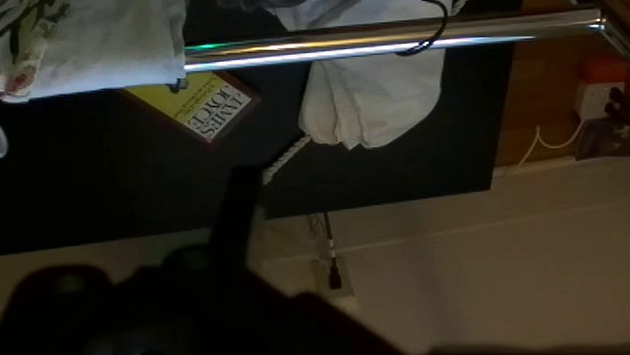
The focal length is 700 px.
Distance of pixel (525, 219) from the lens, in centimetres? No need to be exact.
Pixel (525, 219) sits about 163 cm away.
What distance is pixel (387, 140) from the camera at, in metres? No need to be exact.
0.98 m.
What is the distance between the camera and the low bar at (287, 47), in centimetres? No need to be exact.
Approximately 44 cm.
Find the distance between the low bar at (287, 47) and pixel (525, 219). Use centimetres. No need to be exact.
They're about 130 cm apart.
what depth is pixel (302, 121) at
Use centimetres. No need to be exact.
Roughly 99 cm from the viewpoint.
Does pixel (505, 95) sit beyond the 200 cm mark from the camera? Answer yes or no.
No
